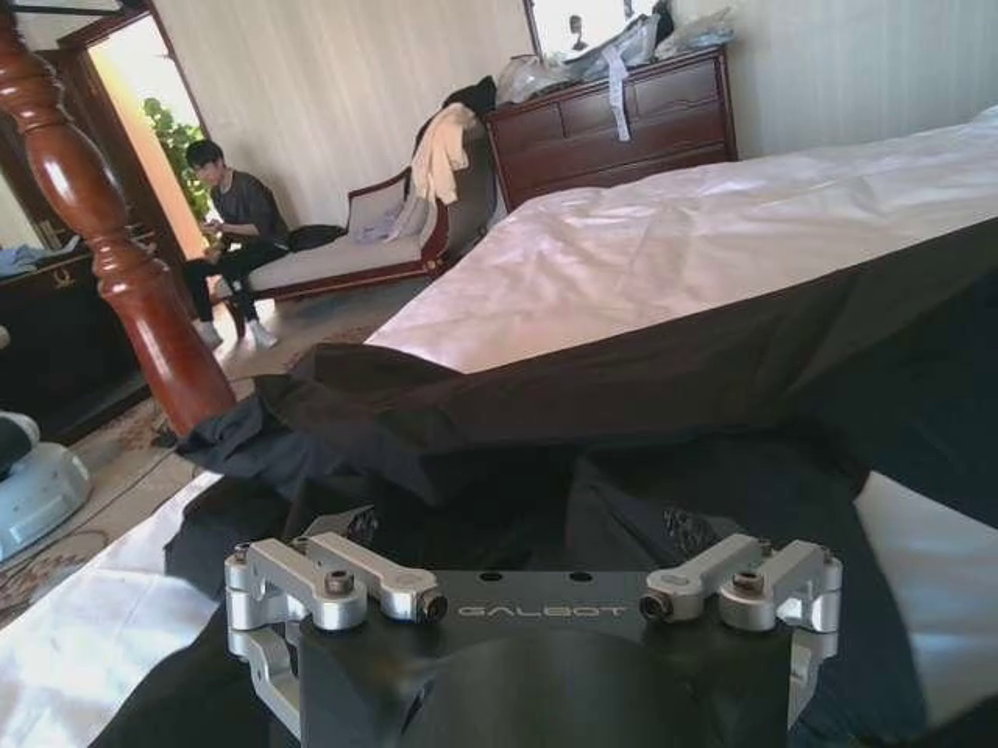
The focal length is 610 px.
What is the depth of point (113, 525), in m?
2.021
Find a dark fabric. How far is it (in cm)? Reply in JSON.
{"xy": [234, 265], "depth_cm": 366.5}
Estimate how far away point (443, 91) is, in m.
3.582
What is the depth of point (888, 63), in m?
2.853
